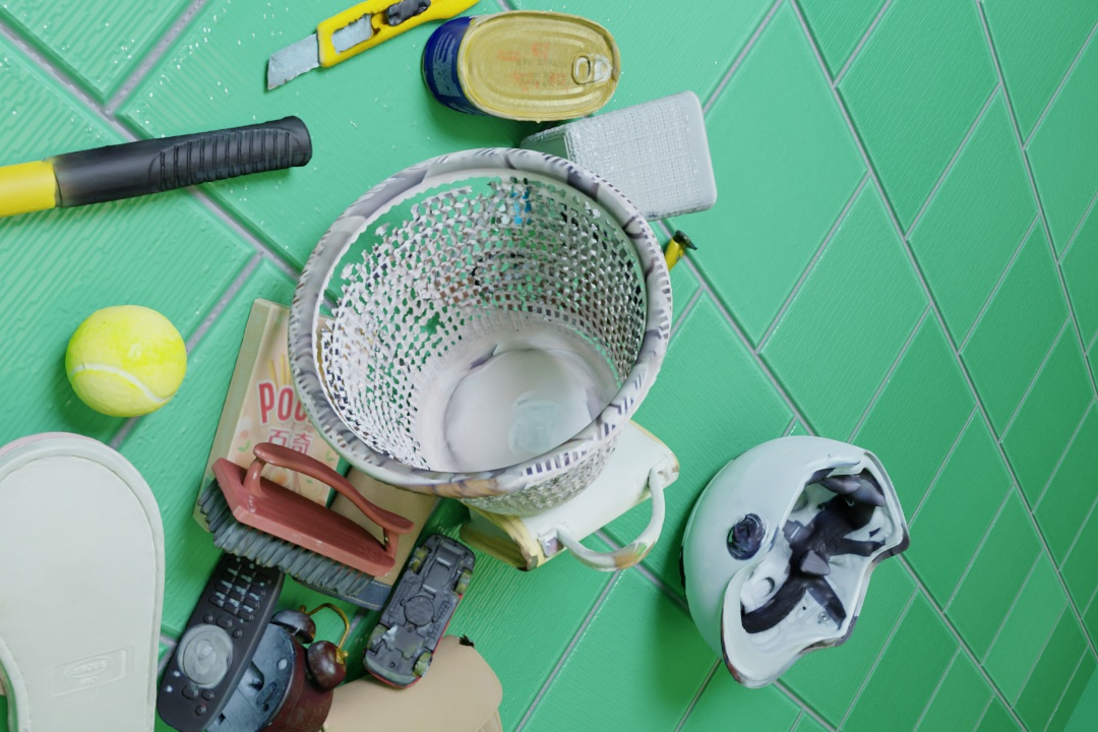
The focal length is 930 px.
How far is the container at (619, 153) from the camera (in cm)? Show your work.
Endpoints: (520, 148), (699, 100)
True size ≈ 13.9 cm
Apparent size = √((699 − 520)² + (148 − 100)²) = 185 px
Distance = focal length × true size ÷ apparent size = 930 × 13.9 ÷ 185 = 69.9 cm
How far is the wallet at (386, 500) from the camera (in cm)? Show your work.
Endpoints: (391, 486), (349, 602)
True size ≈ 9.3 cm
Apparent size = √((391 − 349)² + (602 − 486)²) = 123 px
Distance = focal length × true size ÷ apparent size = 930 × 9.3 ÷ 123 = 70.3 cm
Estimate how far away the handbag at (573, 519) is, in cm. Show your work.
Endpoints: (470, 546), (662, 441)
True size ≈ 17.1 cm
Apparent size = √((662 − 470)² + (546 − 441)²) = 219 px
Distance = focal length × true size ÷ apparent size = 930 × 17.1 ÷ 219 = 72.6 cm
